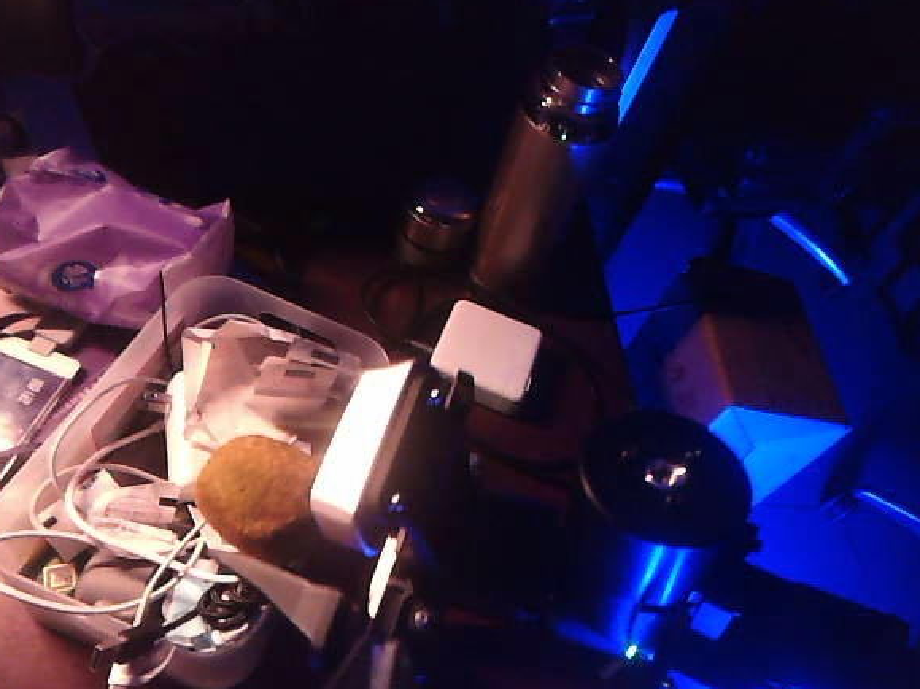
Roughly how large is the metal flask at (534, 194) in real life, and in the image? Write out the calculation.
Real span ≈ 21.1 cm
Edge pixels: (495, 291), (594, 49)
Apparent span = √((594 - 495)² + (291 - 49)²) = 261 px
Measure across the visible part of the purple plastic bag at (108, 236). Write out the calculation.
Real span ≈ 9.8 cm
Edge pixels: (83, 317), (126, 181)
Apparent span = √((126 - 83)² + (317 - 181)²) = 143 px
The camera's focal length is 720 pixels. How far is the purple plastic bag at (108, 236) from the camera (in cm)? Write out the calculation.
Depth = focal length · real span / apparent span = 720 · 9.8 / 143 = 49.3 cm
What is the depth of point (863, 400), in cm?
173.4
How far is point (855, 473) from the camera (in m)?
1.59
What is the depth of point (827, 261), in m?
1.93
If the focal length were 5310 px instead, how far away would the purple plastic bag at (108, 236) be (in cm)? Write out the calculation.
Depth = focal length · real span / apparent span = 5310 · 9.8 / 143 = 363.9 cm
